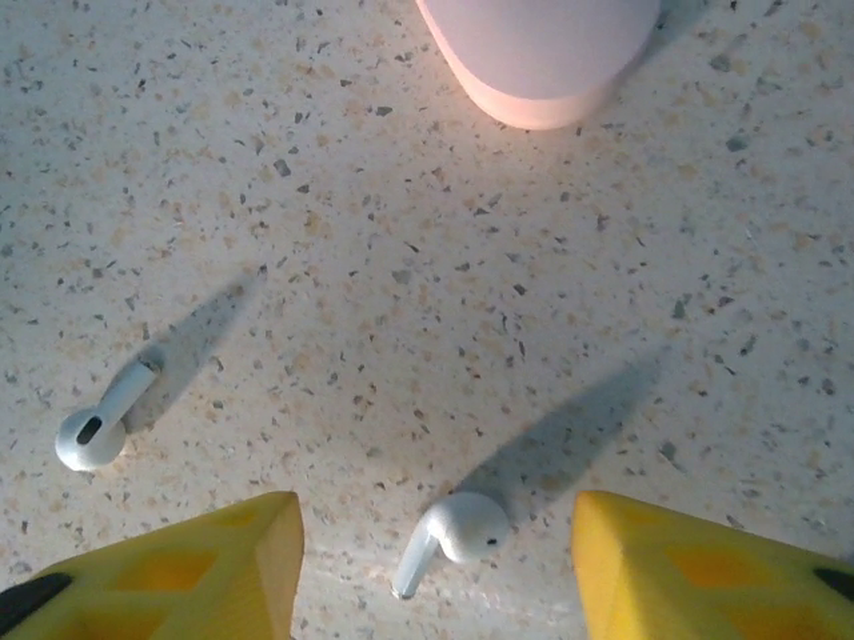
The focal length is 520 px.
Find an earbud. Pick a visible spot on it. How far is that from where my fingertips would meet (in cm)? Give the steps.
Where the fingertips would meet: pixel (436, 519), depth ≈ 9.3 cm
Earbud: pixel (467, 523), depth ≈ 11.3 cm
Ahead = object depth - fingertip depth = 11.3 - 9.3 = 2.0 cm
Right of the fingertips ≈ 0.7 cm
Down from the fingertips ≈ 0.9 cm
Distance = √(ahead² + right² + down²) = √(2.0² + 0.7² + 0.9²) = 2.3 cm
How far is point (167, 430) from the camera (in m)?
0.137
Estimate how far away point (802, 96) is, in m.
0.107
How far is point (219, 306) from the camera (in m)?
0.132
